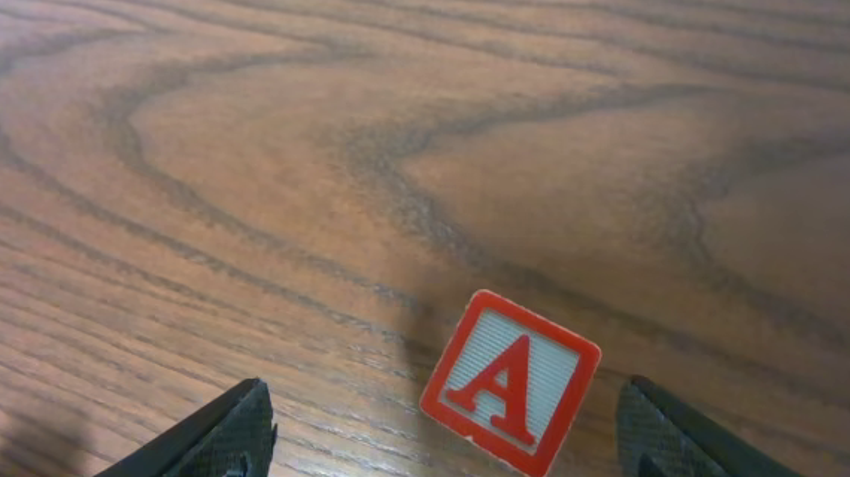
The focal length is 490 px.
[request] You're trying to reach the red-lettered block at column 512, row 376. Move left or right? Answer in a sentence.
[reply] Relative to the gripper, the red-lettered block at column 512, row 376 is on the right.
